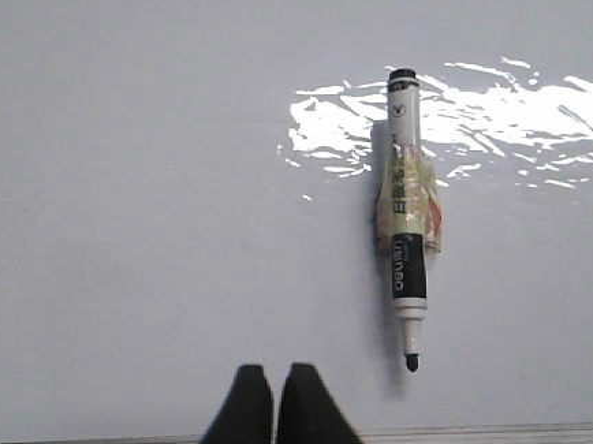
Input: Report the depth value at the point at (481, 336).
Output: Approx. 304 millimeters
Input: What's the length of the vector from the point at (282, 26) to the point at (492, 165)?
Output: Approx. 128 millimeters
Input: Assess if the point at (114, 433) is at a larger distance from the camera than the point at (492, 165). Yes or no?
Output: No
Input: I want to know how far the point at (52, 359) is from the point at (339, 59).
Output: Approx. 200 millimeters
